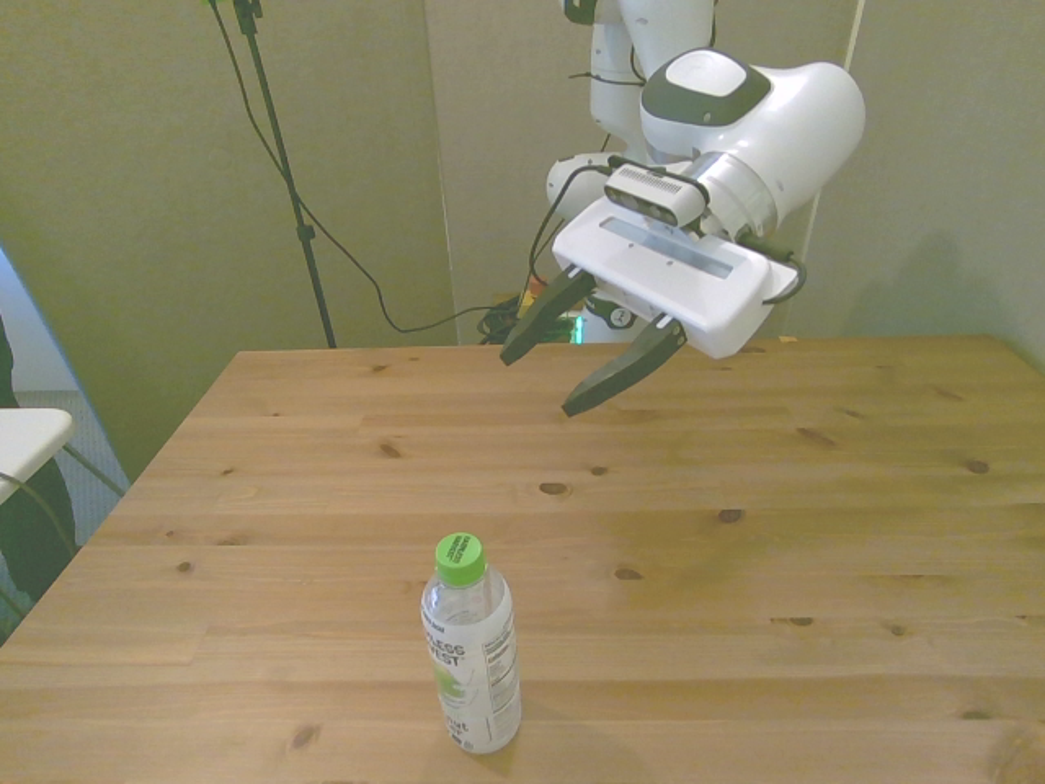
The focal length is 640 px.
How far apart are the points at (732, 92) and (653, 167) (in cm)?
9.7
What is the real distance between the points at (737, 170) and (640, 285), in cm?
11.0
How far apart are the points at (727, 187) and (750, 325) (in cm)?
11.1
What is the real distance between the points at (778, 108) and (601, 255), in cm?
17.1
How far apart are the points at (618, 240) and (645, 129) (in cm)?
10.9
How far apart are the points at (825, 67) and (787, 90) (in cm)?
3.9
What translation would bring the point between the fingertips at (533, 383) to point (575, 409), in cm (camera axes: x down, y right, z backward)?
1.9, 3.0, 3.3
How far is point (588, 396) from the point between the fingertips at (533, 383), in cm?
5.4
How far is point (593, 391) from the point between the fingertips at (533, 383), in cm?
5.6
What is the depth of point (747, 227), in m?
0.475
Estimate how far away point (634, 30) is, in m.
0.674
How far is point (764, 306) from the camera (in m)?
0.441
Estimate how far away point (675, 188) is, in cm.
48.7
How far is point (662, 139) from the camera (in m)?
0.539
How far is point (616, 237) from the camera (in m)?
0.524
